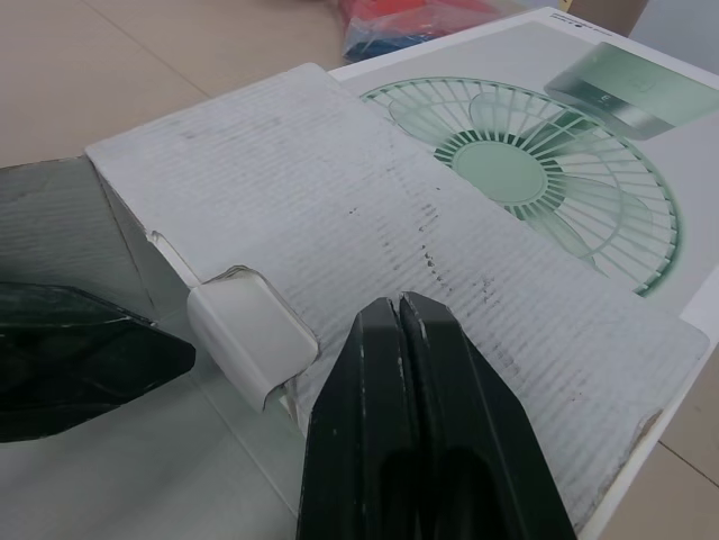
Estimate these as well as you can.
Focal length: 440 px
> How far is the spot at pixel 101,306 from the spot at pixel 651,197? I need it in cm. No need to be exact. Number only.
16
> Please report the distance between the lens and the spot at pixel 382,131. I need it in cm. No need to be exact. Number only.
15
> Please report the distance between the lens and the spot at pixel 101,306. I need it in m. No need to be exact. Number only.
0.11
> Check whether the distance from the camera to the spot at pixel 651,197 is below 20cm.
yes
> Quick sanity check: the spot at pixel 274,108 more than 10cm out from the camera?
yes
